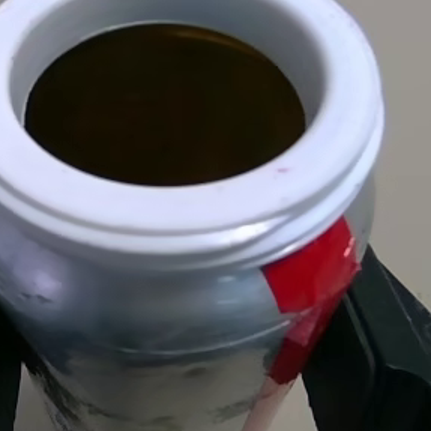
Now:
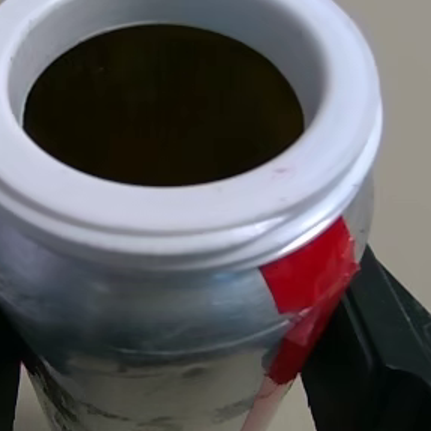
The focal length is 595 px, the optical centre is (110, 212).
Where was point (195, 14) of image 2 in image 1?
moved
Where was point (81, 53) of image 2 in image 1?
on the gripper
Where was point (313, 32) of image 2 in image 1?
on the gripper
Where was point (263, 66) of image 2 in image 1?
on the gripper
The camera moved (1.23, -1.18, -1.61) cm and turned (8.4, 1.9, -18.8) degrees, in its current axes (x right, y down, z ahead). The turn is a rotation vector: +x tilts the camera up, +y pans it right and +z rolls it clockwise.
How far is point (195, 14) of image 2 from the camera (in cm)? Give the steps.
Same point in image 1: it moved, so can't triangulate
Depth: about 8.7 cm
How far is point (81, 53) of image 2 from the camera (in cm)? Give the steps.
Same point in image 1: it moves with the camera, so can't triangulate
Depth: about 9.1 cm
